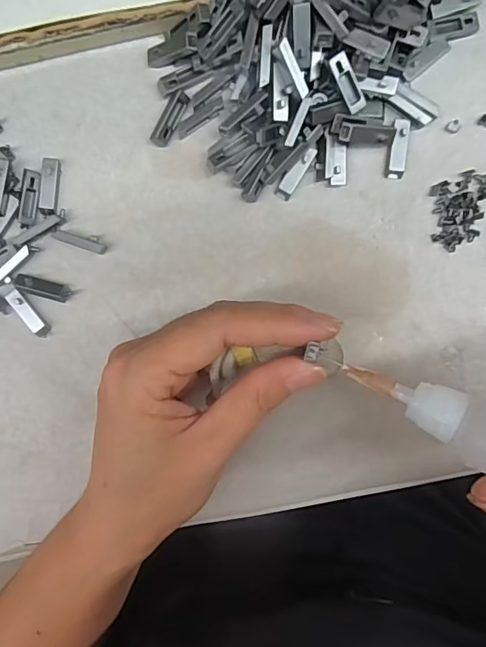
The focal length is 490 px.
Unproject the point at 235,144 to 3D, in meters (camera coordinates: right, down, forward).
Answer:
(-0.004, -0.079, 0.217)

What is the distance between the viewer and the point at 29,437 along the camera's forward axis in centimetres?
22.8

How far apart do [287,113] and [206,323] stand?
10.8cm

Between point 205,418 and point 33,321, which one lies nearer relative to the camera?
point 205,418

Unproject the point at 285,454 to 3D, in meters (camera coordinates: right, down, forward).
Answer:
(0.020, 0.063, 0.235)

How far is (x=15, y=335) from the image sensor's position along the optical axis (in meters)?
0.223

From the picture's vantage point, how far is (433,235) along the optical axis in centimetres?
23.3

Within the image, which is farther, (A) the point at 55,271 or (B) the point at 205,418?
(A) the point at 55,271

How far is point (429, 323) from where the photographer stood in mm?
236

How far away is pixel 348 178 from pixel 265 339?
104 mm

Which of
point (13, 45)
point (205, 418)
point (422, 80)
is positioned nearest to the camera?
point (205, 418)

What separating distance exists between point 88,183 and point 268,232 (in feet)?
0.286

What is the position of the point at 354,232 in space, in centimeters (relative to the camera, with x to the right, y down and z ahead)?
(5.0, -4.2, 23.1)

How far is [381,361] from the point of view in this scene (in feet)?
0.773

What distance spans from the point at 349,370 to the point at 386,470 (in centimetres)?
8.9

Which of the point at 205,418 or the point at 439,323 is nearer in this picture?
the point at 205,418

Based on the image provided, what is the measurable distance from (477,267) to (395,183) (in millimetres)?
55

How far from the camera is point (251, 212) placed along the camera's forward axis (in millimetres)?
230

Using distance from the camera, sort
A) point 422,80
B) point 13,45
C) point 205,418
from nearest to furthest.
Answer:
point 205,418 → point 13,45 → point 422,80

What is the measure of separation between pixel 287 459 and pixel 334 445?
2.4 cm

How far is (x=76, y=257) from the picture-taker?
8.81 inches

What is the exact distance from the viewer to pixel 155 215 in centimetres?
22.6

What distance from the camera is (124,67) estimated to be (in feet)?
0.727
